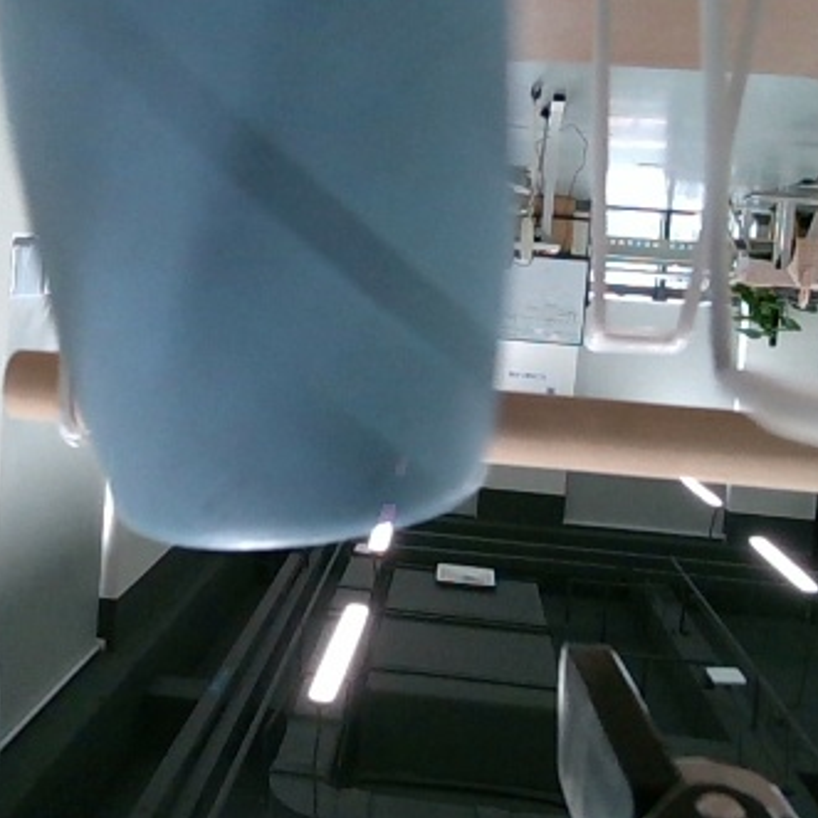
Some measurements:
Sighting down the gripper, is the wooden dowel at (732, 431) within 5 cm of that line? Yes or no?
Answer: No
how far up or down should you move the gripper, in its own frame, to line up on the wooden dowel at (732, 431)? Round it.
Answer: Go 4 cm up.
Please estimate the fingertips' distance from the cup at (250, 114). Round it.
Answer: That's about 10 cm.
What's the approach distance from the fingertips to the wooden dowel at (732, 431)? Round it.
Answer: It's 1 cm.
